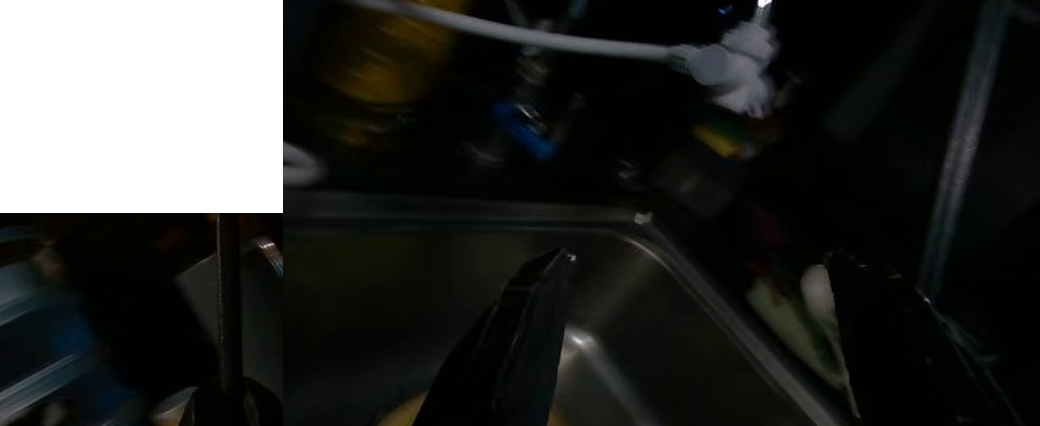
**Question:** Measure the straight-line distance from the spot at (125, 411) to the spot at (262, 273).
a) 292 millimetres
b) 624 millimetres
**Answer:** a

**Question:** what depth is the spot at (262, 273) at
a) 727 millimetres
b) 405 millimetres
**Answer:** b

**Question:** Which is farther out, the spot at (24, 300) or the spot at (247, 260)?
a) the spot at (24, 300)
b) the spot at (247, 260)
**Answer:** a

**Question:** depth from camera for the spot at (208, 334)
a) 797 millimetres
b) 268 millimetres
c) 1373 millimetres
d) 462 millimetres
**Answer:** d

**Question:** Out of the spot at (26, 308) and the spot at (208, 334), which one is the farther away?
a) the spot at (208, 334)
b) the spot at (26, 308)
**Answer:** b

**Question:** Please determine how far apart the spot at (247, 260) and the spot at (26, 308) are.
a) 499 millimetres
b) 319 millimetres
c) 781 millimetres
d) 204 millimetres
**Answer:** b

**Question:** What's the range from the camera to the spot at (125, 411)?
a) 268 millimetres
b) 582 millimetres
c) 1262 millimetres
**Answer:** b

